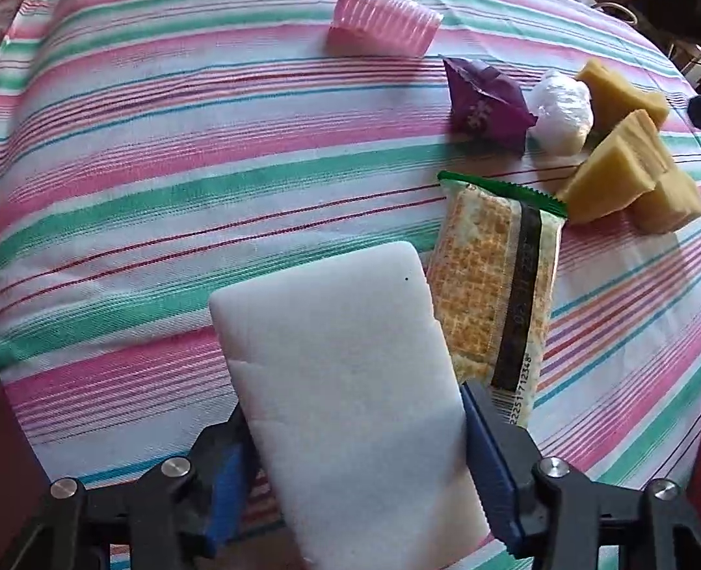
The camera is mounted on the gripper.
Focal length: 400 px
- Which is farther away in this picture, the white foam block at pixel (x=353, y=388) or the matt woven striped cloth at pixel (x=177, y=141)?
- The matt woven striped cloth
- Which is farther away in this picture, the surface at (x=683, y=243) or the cracker packet at pixel (x=496, y=297)?
- The surface at (x=683, y=243)
- Which is farther away in this picture, the surface at (x=455, y=408) or the surface at (x=576, y=282)?
- The surface at (x=576, y=282)
- Which is farther away in this picture, the surface at (x=125, y=286) or the surface at (x=219, y=532)?
- The surface at (x=125, y=286)
- Which is farther away in this picture, the surface at (x=474, y=137) or the surface at (x=47, y=387)?
- The surface at (x=474, y=137)
- What's the spatial distance between the cracker packet at pixel (x=496, y=297) and the surface at (x=219, y=532)?
- About 115 millimetres
- how far is the white foam block at pixel (x=353, y=388) from the surface at (x=125, y=286) in real life
- About 93 millimetres
